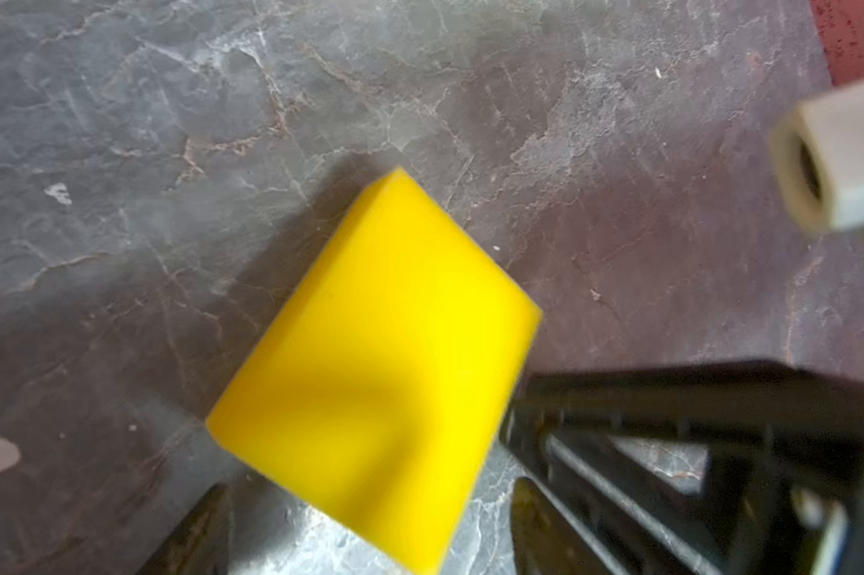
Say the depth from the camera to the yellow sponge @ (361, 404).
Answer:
11 cm
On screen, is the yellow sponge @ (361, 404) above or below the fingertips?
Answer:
above
